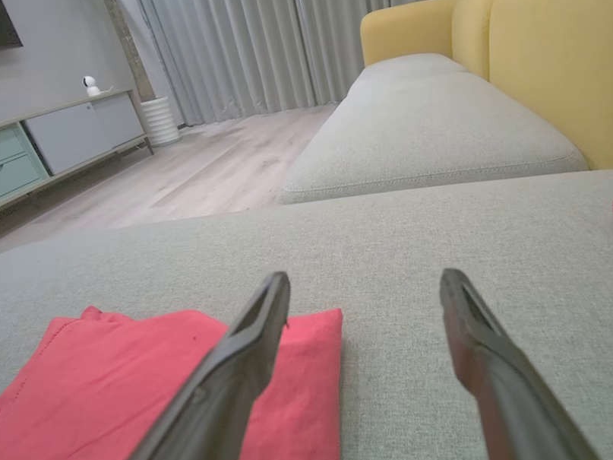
Say which is nearer to the lens: the spot at (x=80, y=340) or the spot at (x=289, y=106).
Answer: the spot at (x=80, y=340)
Say which is nearer to the lens: the spot at (x=218, y=92) or the spot at (x=125, y=219).
Answer: the spot at (x=125, y=219)
Say which is nearer to the lens: the spot at (x=434, y=432) or the spot at (x=83, y=36).
Answer: the spot at (x=434, y=432)
What is the direct line distance between the spot at (x=125, y=219) and the spot at (x=289, y=106)? Round it.
Answer: 2.5 m
depth of the spot at (x=461, y=258)
Round it.
Answer: 0.3 m
